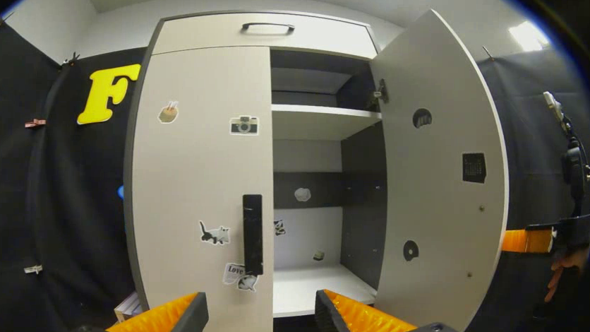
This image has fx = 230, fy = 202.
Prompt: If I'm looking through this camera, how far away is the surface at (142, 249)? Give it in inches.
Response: 12.4 inches

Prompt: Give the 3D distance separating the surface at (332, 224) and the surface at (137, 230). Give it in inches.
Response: 22.7 inches

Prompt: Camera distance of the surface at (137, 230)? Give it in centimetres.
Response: 31.6 centimetres

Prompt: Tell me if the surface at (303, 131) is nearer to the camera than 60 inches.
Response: Yes

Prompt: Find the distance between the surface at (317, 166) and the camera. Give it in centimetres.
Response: 72.4 centimetres

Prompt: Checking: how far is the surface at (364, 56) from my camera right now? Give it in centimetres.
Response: 45.3 centimetres

